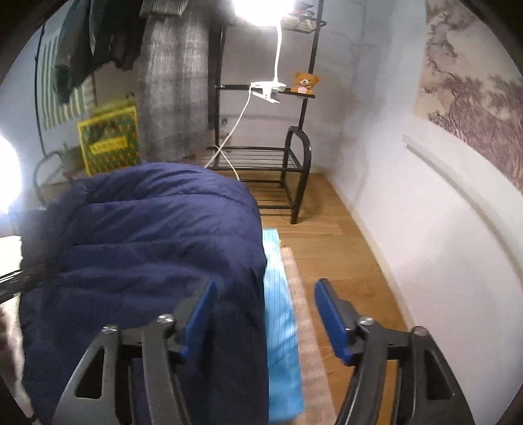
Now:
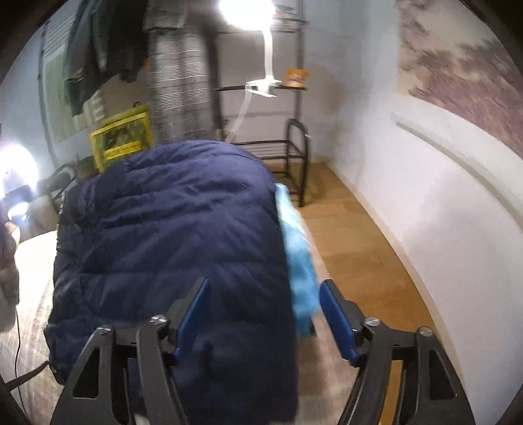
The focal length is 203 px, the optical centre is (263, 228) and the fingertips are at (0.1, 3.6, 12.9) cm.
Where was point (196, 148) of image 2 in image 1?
[168, 178]
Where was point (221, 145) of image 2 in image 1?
[200, 175]
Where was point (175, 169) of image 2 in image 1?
[138, 209]
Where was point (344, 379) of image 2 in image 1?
out of view
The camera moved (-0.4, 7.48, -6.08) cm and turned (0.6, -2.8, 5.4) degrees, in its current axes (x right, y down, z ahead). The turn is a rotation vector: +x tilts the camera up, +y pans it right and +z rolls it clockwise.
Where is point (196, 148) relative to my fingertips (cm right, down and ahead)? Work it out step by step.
In image 1: (168, 178)
Lens distortion: too large to triangulate
Depth by eye ≈ 30.1 cm
Right of the camera ≈ -10.9 cm
Down from the camera ≈ -13.1 cm
Offset = (right, down, depth) - fingertips = (-10.9, -13.1, 30.1) - (0.1, 3.6, 12.9) = (-11.0, -16.7, 17.2) cm
If I closed now, would that point be between the fingertips? no
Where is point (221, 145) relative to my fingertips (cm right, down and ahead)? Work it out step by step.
In image 1: (200, 175)
Lens distortion: too large to triangulate
Depth by eye ≈ 31.2 cm
Right of the camera ≈ -7.0 cm
Down from the camera ≈ -13.8 cm
Offset = (right, down, depth) - fingertips = (-7.0, -13.8, 31.2) - (0.1, 3.6, 12.9) = (-7.1, -17.4, 18.3) cm
If I closed now, would that point be between the fingertips? no
